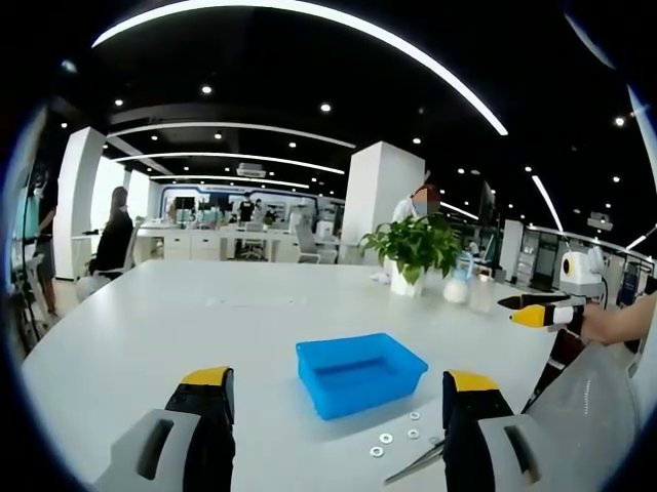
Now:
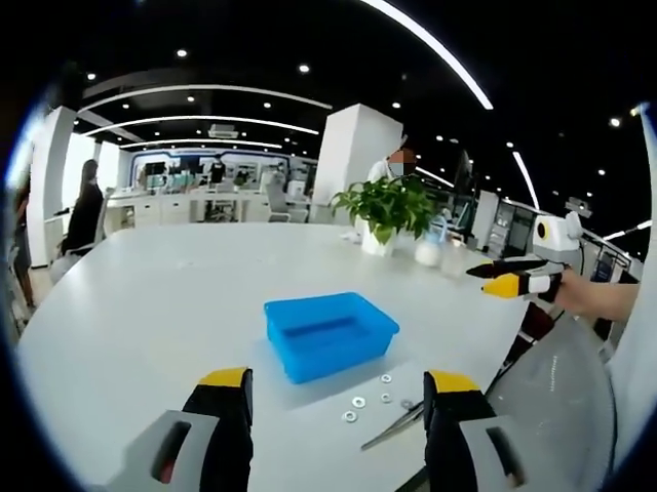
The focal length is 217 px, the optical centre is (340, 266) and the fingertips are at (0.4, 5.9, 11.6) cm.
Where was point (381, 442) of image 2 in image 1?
[406, 475]
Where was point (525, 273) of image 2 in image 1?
[550, 304]
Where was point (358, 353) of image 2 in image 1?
[387, 391]
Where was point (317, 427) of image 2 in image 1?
[344, 461]
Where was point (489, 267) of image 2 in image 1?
[517, 299]
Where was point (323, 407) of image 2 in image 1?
[352, 442]
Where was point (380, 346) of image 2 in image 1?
[409, 385]
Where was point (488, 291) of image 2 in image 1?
[516, 320]
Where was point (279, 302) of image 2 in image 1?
[311, 343]
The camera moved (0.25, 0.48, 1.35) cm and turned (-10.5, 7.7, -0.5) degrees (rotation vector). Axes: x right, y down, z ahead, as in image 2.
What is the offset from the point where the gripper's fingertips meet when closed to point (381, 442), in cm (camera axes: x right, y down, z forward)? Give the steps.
Match in image 1: (406, 475)
Lens distortion: too large to triangulate
Estimated depth ~ 17.2 cm
Right of the camera ~ 4.4 cm
Down from the camera ~ 18.7 cm
From the fingertips = (right, down, depth) - fingertips = (4.4, 18.7, 17.2) - (0.4, 5.9, 11.6) = (4.0, 12.8, 5.6) cm
Between the fingers? no
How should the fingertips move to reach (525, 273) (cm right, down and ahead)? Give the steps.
Match in image 1: (550, 304)
Lens distortion: too large to triangulate
Estimated depth ~ 21.3 cm
Right of the camera ~ 24.7 cm
Down from the camera ~ 0.9 cm
From the fingertips = (right, down, depth) - fingertips = (24.7, 0.9, 21.3) - (0.4, 5.9, 11.6) = (24.3, -5.0, 9.7) cm
Between the fingers? no
